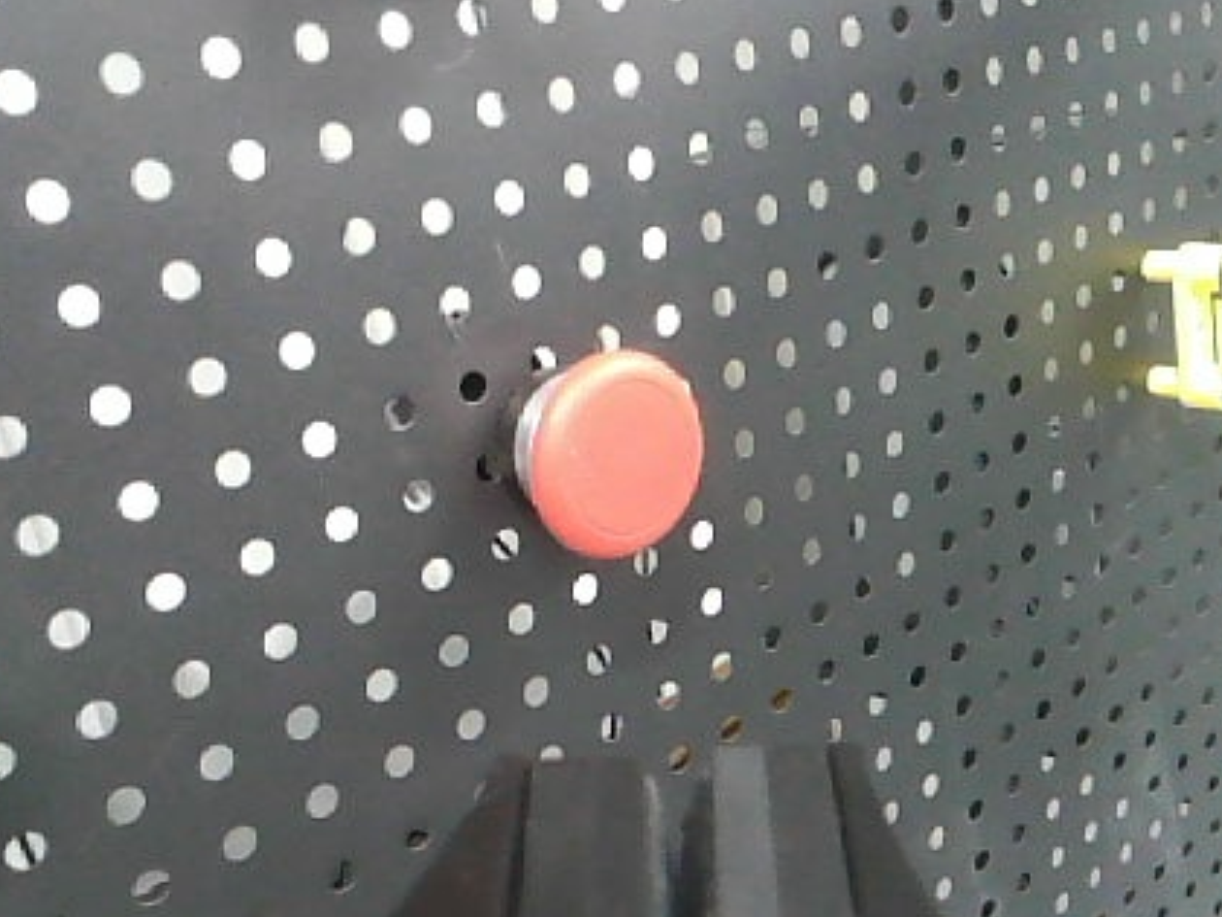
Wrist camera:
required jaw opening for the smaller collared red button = 4 centimetres
